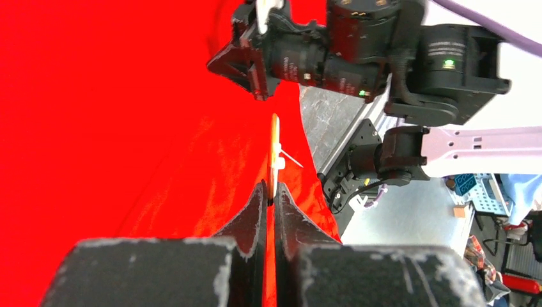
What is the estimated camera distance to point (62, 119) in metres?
0.27

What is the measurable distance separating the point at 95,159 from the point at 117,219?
0.07 meters

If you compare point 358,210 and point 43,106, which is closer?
point 43,106

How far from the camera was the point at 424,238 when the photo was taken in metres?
0.68

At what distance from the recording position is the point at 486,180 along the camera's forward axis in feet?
2.53

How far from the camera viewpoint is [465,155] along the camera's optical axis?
35.8 cm

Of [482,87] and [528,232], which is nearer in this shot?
[482,87]

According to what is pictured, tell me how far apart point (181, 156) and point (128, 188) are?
0.224 ft

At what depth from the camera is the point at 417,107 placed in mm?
228

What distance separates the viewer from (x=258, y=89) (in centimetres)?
30.3

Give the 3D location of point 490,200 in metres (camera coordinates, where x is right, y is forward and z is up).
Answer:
(0.632, 0.804, -0.135)

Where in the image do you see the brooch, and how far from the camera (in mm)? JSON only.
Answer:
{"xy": [275, 147], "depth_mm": 115}

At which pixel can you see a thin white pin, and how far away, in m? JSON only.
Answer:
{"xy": [290, 158], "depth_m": 0.432}

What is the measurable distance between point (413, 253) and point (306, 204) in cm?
42.0

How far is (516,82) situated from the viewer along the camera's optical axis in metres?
0.22

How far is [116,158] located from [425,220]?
2.273ft

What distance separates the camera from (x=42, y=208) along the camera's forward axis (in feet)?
0.83

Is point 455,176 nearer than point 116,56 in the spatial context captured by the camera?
No

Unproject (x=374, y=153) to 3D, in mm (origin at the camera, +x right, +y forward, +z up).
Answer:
(170, 471, 2)
